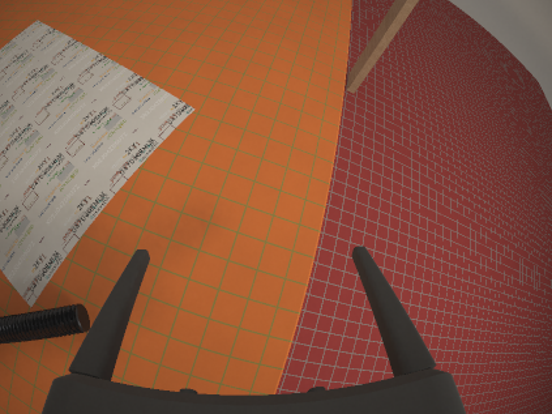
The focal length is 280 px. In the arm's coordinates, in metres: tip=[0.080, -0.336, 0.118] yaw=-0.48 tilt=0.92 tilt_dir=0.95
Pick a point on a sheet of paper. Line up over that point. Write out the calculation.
Sheet of paper: at (46, 146)
Going straight down, the gripper lands at: (236, 268)
Error right in the picture: about -0.167 m
Error up in the picture: about 0.090 m
Picture right, in the arm's axes = (cos(yaw), sin(yaw)) = (cos(-0.48), sin(-0.48)) = (0.887, -0.462)
Picture up, in the arm's axes = (-sin(yaw), cos(yaw)) = (0.462, 0.887)
Move = error right * picture right + error up * picture up = -0.167 * (0.887, -0.462) + 0.090 * (0.462, 0.887) = (-0.107, 0.157) m
Target = tip + move = (0.080, -0.336) + (-0.107, 0.157) = (-0.027, -0.179) m
Length of the move = sqrt((-0.107)^2 + 0.157^2) = 0.190 m
Already lined up (within 0.02 m)? 0.190 >= 0.02, so no
